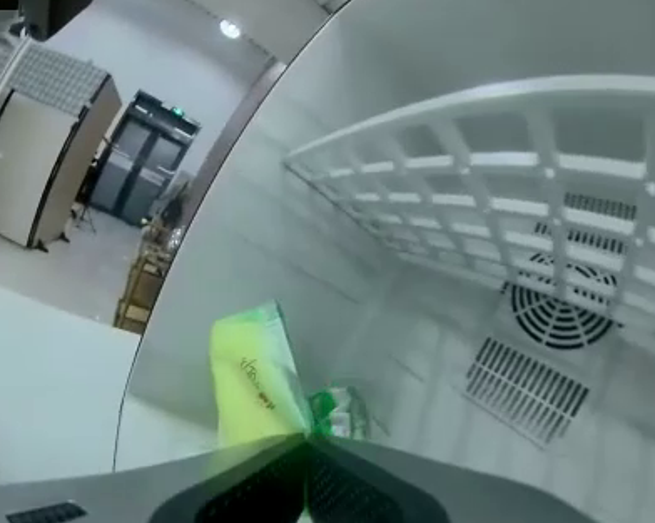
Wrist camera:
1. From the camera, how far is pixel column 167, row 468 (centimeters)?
5.5
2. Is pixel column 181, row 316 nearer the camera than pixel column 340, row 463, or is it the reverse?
pixel column 340, row 463
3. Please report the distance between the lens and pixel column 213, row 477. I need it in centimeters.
5.5
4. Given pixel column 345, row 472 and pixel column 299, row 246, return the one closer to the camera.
pixel column 345, row 472
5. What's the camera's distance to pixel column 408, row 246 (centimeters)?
27.3
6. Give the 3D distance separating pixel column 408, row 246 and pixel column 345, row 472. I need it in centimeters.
23.8
